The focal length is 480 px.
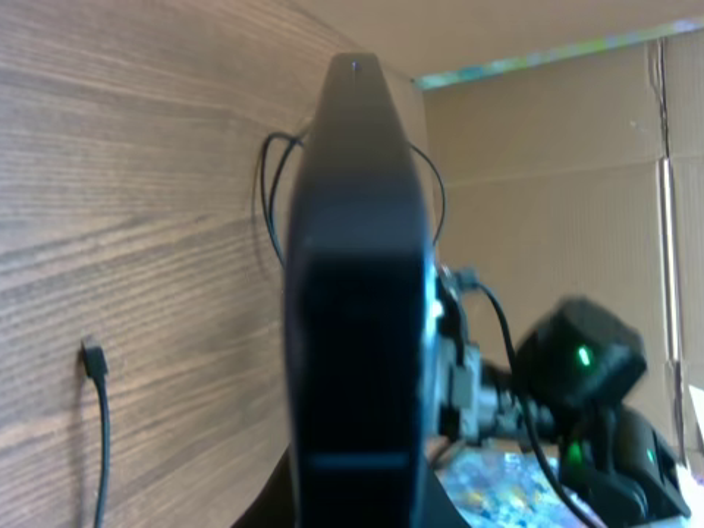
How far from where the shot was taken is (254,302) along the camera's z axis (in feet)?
1.580

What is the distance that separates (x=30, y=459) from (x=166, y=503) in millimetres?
120

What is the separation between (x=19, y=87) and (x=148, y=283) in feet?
0.504

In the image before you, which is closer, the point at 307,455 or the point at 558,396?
the point at 307,455

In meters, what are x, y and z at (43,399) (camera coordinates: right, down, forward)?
(-0.191, 0.084, 0.297)

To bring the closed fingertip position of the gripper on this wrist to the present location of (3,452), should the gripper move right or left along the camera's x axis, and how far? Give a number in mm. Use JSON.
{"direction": "left", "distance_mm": 202}

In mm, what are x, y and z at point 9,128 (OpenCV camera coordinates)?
(-207, -82, 291)

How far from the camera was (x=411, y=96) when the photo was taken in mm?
964

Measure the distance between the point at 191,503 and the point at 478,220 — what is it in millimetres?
793

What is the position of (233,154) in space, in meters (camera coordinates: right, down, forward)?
(-0.115, -0.107, 0.470)

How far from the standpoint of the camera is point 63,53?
0.324m

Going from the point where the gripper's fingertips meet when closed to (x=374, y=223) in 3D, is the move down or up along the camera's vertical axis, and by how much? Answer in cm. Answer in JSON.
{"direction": "up", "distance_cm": 3.8}

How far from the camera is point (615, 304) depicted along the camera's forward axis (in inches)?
35.88

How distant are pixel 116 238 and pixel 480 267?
2.643 ft

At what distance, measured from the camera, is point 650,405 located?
0.903 meters

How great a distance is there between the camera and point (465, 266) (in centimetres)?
103.4

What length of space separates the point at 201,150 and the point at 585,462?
0.402 meters

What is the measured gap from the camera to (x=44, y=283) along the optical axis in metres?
0.303

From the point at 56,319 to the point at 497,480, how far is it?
3.366ft

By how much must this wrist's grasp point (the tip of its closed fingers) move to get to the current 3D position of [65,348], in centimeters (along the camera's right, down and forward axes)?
(-18.8, 2.1, 21.7)

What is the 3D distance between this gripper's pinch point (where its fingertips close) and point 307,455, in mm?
47

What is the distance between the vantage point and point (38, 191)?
304 millimetres

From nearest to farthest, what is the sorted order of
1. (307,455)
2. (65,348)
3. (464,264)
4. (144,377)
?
(307,455)
(65,348)
(144,377)
(464,264)

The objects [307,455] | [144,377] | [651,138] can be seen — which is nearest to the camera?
[307,455]

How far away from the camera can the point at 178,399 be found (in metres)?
0.390

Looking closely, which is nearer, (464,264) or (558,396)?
(558,396)
